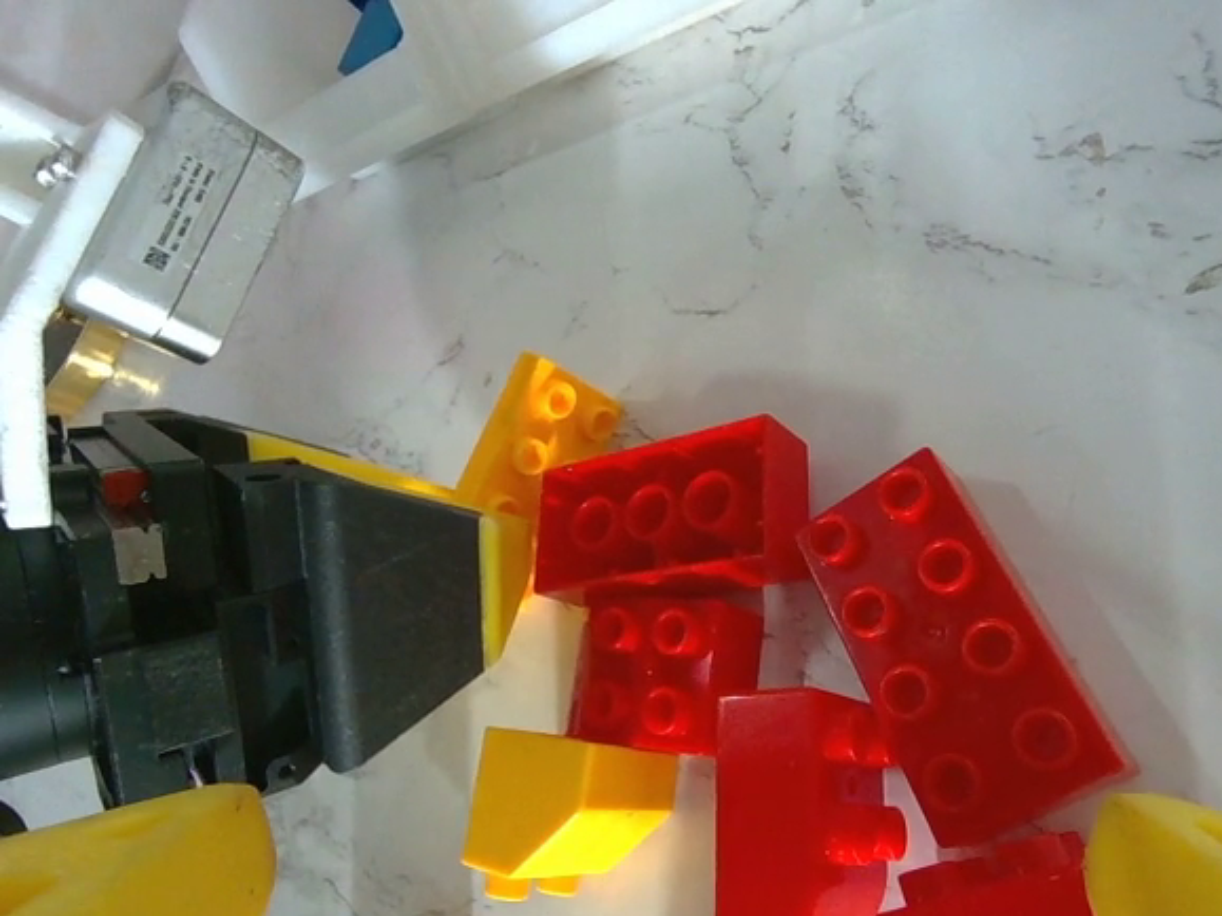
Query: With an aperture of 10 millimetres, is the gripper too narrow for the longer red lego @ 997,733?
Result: yes
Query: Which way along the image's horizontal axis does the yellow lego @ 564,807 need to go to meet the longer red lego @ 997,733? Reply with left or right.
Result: right
